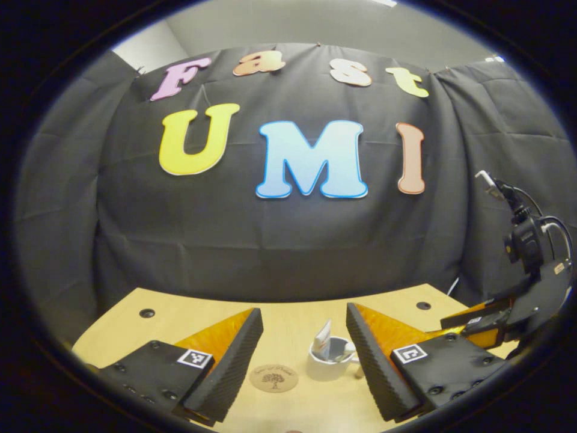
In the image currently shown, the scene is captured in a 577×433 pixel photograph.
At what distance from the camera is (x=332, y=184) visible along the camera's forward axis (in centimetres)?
65.0

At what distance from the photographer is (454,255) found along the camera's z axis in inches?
28.13

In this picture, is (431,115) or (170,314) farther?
(431,115)

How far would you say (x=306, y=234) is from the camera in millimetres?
661

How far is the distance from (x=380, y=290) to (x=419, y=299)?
0.189 m

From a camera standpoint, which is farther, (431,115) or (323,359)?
(431,115)

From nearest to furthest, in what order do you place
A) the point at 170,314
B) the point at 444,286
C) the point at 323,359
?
1. the point at 323,359
2. the point at 170,314
3. the point at 444,286

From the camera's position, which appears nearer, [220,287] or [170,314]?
[170,314]

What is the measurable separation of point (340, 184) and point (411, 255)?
0.470 metres

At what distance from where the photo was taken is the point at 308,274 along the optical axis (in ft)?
2.238

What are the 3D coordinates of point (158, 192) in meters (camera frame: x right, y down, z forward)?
(-0.495, -0.109, 0.610)

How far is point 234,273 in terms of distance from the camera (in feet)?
2.176

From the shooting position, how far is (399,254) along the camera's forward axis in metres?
0.688

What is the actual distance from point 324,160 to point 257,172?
235 mm

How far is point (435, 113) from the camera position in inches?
25.01

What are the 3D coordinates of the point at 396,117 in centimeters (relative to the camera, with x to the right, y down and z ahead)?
(45.5, -49.5, 63.4)

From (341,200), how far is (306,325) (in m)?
0.483

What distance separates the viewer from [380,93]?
0.618 metres

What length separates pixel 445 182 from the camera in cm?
67.1

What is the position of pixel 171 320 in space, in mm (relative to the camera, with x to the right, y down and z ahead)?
(-372, 356, 432)

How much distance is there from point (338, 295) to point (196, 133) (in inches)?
35.84

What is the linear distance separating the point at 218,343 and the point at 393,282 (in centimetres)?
83.1

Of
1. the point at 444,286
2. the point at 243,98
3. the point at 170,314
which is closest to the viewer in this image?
the point at 170,314
